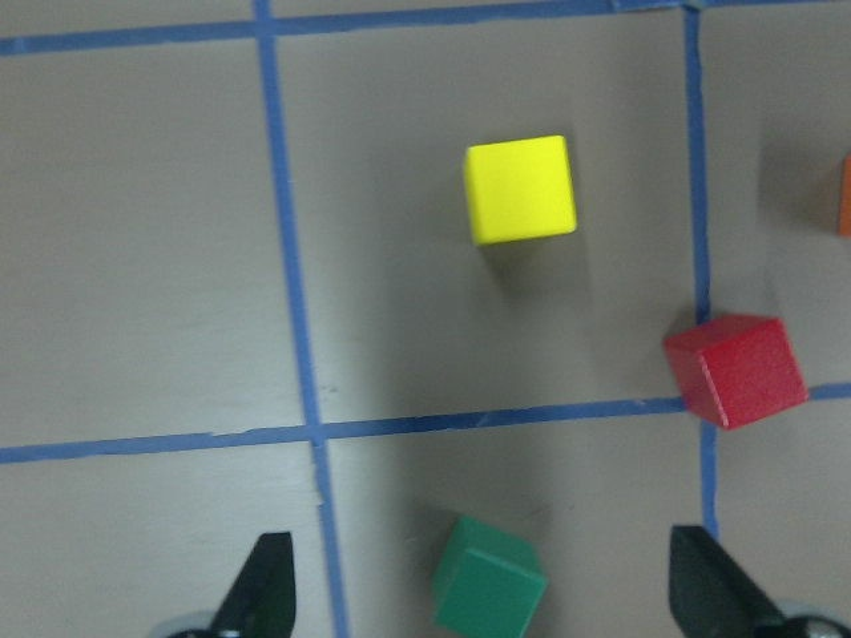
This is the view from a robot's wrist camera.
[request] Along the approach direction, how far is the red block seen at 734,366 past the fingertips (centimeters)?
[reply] 20.8
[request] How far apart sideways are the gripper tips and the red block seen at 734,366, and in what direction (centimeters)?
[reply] right: 16.7
